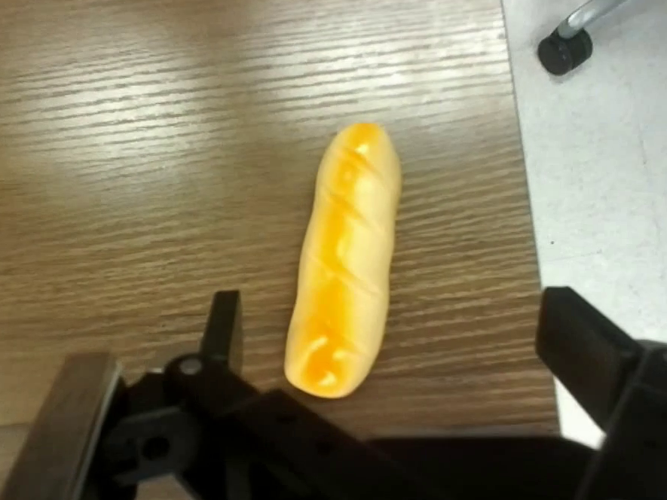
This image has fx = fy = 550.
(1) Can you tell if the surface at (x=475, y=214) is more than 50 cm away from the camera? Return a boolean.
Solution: false
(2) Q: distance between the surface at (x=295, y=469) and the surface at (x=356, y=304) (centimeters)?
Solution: 12.3 cm
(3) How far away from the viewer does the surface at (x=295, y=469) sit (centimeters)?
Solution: 8.0 cm
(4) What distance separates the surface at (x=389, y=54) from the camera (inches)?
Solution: 8.7 in
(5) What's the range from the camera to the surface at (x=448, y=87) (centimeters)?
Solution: 22.2 cm
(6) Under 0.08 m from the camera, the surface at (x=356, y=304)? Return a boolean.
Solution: false
